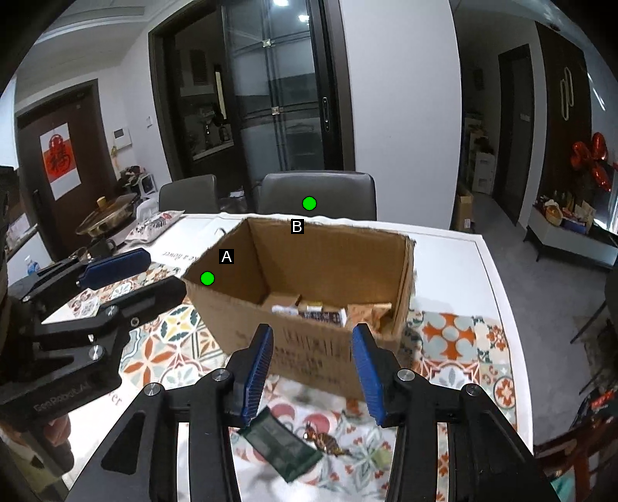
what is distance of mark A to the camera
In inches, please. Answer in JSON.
{"answer_in": 10.9}
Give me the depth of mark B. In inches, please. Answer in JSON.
{"answer_in": 27.3}
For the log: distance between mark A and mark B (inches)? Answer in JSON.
{"answer_in": 18.8}
